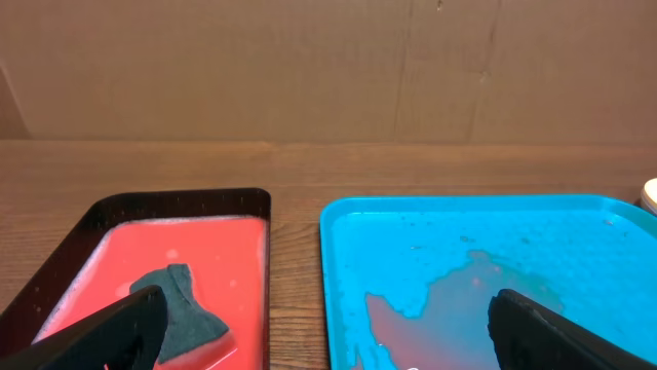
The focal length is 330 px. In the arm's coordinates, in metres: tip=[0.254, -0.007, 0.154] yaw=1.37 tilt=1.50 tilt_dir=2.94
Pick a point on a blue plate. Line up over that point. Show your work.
Blue plate: at (423, 255)
Going straight down, the gripper lands: below the picture
Offset right in the picture ≈ 0.108 m
Offset up in the picture ≈ 0.206 m
Picture right, in the arm's axes = (cos(yaw), sin(yaw)) = (cos(1.37), sin(1.37)) = (0.199, 0.980)
Picture up, in the arm's axes = (-sin(yaw), cos(yaw)) = (-0.980, 0.199)
Move = offset right × picture right + offset up × picture up = 0.108 × (0.199, 0.980) + 0.206 × (-0.980, 0.199) = (-0.180, 0.147) m
Goal = tip + move = (0.254, -0.007) + (-0.180, 0.147) = (0.074, 0.140) m
Length of the move = √((-0.180)² + 0.147²) = 0.232 m
Lined up to begin with (within 0.02 m)? 0.232 ≥ 0.02, so no
